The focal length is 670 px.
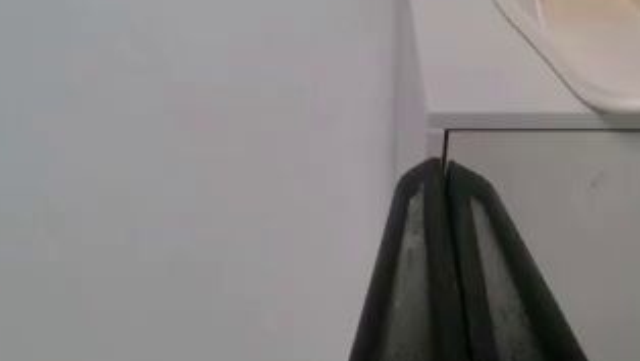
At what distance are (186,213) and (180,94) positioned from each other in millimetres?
118

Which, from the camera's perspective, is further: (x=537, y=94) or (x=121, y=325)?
(x=121, y=325)

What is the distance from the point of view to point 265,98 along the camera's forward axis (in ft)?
1.762

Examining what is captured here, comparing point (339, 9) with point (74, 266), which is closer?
point (339, 9)

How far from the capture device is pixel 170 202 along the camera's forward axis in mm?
600

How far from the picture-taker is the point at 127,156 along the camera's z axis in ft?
1.879

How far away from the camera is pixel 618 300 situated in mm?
334

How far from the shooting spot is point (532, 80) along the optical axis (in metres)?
0.287

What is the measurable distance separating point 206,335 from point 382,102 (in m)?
0.326

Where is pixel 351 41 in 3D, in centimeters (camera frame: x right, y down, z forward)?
(2.4, -10.3, 50.6)

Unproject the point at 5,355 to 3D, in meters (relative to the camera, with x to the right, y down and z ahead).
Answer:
(-0.331, 0.186, 0.730)

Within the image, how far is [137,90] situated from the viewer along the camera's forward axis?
1.767ft

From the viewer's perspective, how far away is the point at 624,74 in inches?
10.60

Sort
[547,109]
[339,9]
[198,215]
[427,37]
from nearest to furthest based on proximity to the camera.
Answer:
[547,109], [427,37], [339,9], [198,215]

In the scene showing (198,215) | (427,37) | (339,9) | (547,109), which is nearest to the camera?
(547,109)

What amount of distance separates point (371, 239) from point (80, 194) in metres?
0.257

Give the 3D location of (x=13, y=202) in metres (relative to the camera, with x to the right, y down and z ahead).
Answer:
(-0.264, 0.020, 0.605)

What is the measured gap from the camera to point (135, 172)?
1.909 ft

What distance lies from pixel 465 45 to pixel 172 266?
1.361 ft

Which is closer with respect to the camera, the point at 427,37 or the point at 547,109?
the point at 547,109

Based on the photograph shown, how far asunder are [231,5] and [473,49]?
9.36 inches

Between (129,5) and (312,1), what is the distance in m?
0.131

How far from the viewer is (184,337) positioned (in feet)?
2.307
